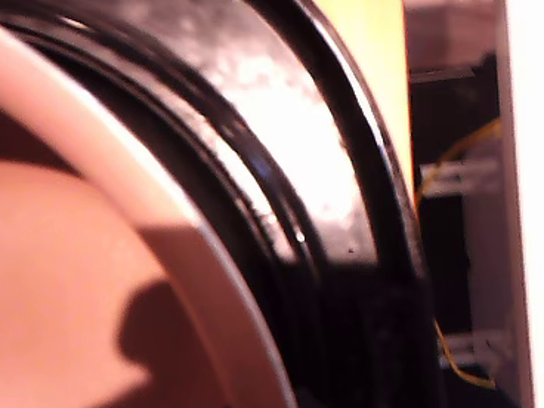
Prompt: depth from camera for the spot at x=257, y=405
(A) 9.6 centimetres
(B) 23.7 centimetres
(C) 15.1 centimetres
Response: (A)

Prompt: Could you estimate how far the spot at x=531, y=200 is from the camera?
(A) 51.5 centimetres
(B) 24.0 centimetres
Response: (B)

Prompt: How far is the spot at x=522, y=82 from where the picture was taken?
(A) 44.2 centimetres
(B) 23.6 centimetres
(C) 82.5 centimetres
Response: (B)

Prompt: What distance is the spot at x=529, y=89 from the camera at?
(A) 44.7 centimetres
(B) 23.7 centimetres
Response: (B)

